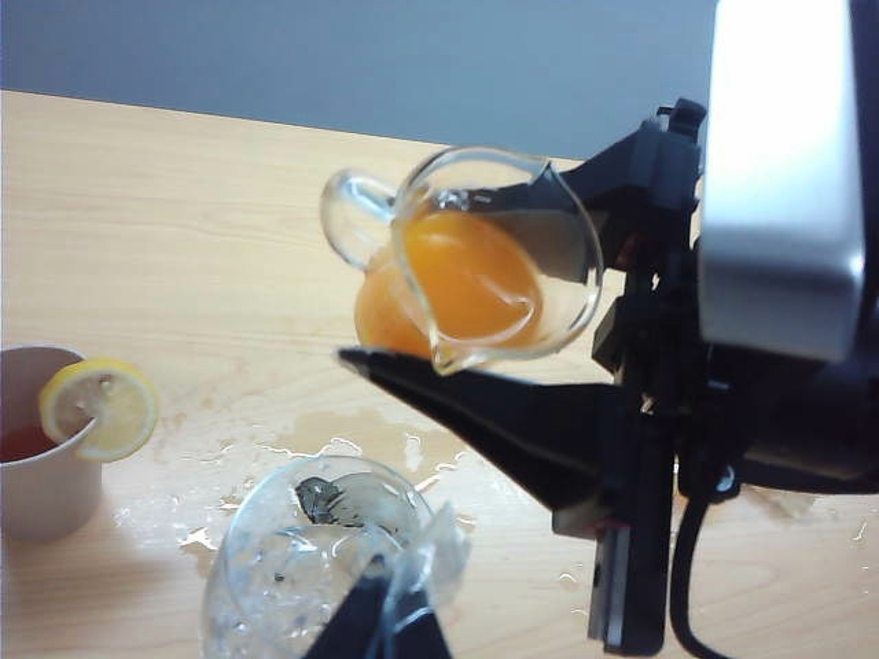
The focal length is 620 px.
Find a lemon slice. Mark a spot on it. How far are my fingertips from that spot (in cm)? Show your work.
Where the fingertips would meet: at (390, 581), depth ≈ 9.5 cm
Lemon slice: at (105, 390), depth ≈ 31.2 cm
Forward = object depth − fingertip depth = 31.2 − 9.5 = 21.7 cm
Right of the fingertips ≈ -16.3 cm
Down from the fingertips ≈ -0.8 cm
Straight-line distance = √(forward² + right² + down²) = √(21.7² + (-16.3)² + (-0.8)²) = 27.2 cm
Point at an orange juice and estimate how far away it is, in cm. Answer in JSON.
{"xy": [474, 273], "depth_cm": 16.7}
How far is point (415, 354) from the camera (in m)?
0.177
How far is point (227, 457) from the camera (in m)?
0.416
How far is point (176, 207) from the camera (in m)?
0.581
